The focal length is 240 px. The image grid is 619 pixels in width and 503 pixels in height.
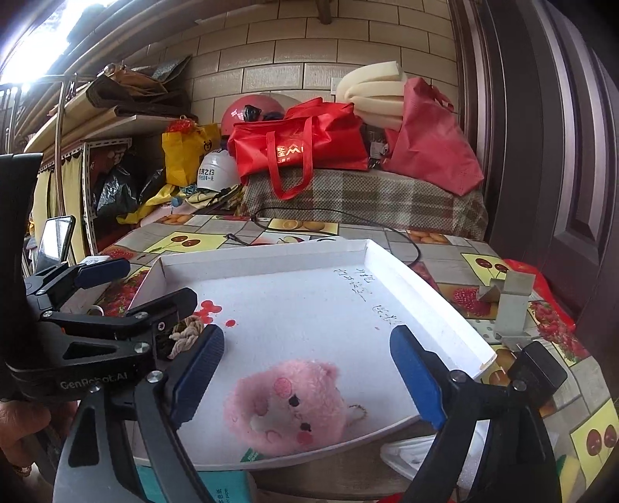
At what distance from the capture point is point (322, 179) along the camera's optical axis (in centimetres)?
62.9

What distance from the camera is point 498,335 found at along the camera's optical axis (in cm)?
21.3

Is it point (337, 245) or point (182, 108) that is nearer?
point (337, 245)

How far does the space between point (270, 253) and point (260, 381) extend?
20.4 cm

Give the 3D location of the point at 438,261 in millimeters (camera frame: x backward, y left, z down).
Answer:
(-394, -242, -2)

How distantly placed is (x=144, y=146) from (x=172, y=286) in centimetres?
105.7

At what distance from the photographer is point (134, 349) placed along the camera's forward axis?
0.077 meters

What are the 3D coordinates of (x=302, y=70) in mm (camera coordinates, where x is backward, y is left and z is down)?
(-759, 19, -803)

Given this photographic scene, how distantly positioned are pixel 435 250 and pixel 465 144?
35.2 centimetres

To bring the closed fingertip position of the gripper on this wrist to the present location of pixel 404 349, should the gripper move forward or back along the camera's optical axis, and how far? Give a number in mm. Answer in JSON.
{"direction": "back", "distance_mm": 33}

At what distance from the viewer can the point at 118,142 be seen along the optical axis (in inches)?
29.57

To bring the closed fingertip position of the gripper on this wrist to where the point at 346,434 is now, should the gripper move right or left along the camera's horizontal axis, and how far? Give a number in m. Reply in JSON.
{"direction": "right", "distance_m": 0.027}

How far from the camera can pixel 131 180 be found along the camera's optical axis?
746mm

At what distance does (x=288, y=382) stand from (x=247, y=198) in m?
0.645

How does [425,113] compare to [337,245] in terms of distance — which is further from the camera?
[425,113]

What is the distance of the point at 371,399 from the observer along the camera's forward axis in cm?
16.2

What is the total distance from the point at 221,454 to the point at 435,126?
29.98 inches

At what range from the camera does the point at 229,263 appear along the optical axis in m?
0.302

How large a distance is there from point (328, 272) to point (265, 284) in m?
0.090

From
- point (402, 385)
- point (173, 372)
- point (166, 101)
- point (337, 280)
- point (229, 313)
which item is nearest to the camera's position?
point (173, 372)

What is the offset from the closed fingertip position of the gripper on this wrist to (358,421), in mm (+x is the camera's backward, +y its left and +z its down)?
(-15, -37, 79)

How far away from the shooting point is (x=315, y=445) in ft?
0.353

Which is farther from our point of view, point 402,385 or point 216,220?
point 216,220

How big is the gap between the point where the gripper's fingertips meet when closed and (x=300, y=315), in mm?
124

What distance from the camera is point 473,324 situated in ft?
0.801

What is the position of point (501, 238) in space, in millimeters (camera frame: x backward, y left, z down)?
(-552, -600, -76)

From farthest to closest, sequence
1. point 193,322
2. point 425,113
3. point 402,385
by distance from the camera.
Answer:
point 425,113, point 193,322, point 402,385
